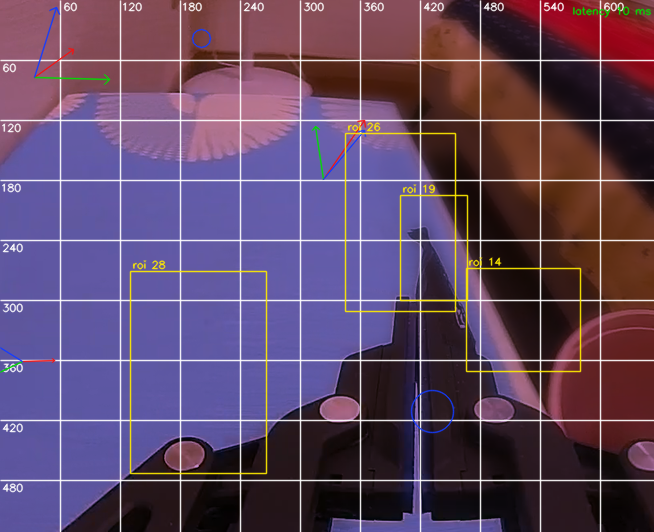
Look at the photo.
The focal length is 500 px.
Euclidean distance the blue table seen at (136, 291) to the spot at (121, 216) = 101 millimeters
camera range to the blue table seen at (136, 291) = 352 millimeters
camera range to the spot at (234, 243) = 406 millimeters
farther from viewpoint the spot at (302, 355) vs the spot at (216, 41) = The spot at (216, 41)
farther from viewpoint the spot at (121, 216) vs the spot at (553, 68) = The spot at (553, 68)
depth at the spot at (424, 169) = 497 millimeters
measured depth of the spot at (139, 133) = 539 millimeters
